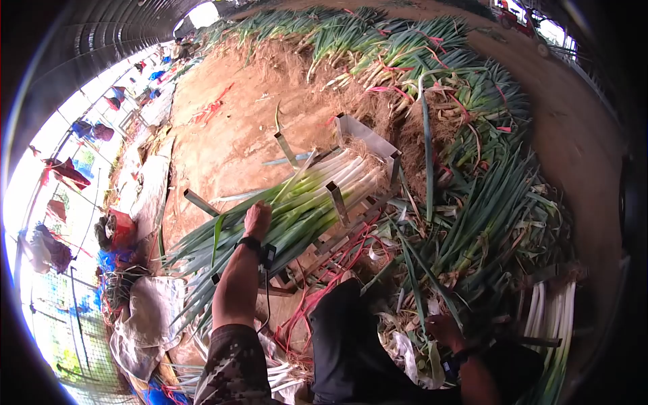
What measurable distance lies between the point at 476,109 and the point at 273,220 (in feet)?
3.411

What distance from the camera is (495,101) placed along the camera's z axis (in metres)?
0.685

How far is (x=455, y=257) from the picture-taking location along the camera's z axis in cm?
70.3

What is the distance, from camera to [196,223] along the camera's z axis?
3.735ft

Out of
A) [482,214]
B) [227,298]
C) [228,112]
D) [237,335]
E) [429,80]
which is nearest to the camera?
[237,335]

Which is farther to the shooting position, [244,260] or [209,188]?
[209,188]

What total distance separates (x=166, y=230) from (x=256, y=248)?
1.212 m

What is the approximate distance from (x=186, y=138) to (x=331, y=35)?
1626 millimetres

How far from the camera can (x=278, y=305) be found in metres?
0.807

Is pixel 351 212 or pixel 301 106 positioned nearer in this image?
pixel 351 212

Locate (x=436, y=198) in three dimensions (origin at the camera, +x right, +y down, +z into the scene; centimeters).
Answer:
(50.2, -1.3, 80.0)

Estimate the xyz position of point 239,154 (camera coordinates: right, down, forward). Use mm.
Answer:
(-557, -322, 1307)

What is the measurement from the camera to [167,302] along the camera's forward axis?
921 millimetres

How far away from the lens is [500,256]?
1.962 feet

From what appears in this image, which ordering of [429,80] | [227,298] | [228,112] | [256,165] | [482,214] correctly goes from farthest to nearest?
[228,112], [256,165], [429,80], [482,214], [227,298]

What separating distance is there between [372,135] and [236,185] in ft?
2.777

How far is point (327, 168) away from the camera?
80.1 cm

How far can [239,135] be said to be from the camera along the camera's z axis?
140.4 centimetres

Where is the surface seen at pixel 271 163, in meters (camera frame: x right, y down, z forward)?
(-0.286, -0.218, 1.168)

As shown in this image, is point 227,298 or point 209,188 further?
point 209,188

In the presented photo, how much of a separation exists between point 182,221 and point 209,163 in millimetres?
466

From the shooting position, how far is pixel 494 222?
628 millimetres

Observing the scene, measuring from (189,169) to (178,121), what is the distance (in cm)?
113.8
